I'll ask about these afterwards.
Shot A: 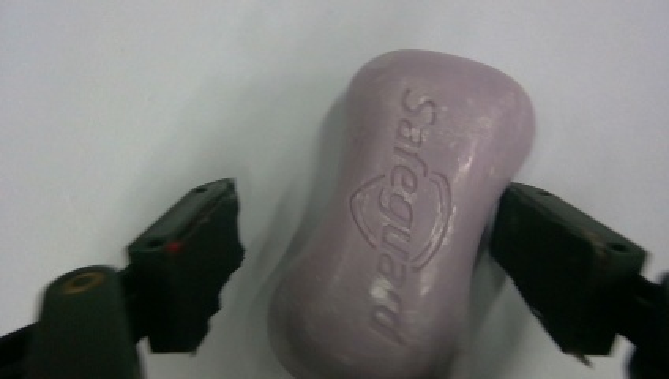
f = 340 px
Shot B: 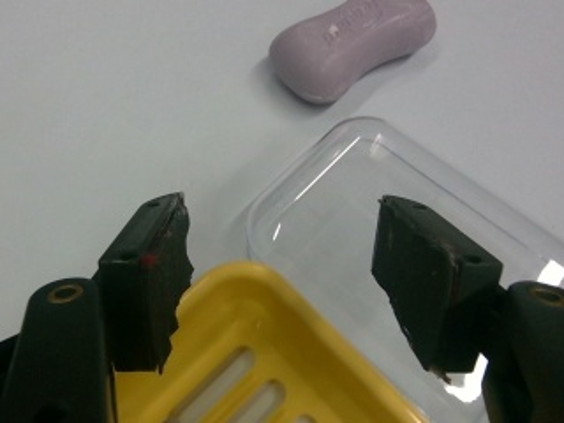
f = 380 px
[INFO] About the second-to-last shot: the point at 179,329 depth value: 0.067 meters
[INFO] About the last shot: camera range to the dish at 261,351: 0.156 meters
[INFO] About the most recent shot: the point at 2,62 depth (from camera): 0.230 meters
